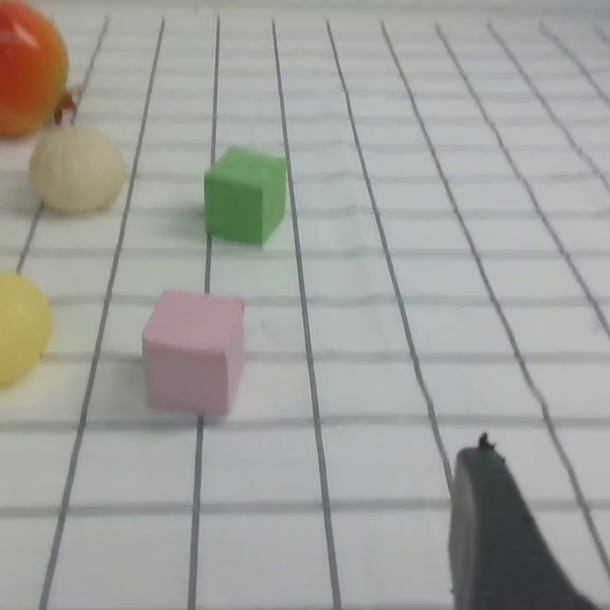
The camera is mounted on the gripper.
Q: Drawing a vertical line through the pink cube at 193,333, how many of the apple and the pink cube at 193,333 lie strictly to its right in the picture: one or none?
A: None
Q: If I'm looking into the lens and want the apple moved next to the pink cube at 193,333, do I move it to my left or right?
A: Left
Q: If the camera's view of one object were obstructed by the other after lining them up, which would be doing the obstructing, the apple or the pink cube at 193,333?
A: The pink cube
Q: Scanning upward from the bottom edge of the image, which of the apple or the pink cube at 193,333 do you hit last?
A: The apple
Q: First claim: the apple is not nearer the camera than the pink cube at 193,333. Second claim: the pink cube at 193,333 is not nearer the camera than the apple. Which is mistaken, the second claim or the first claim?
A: The second claim
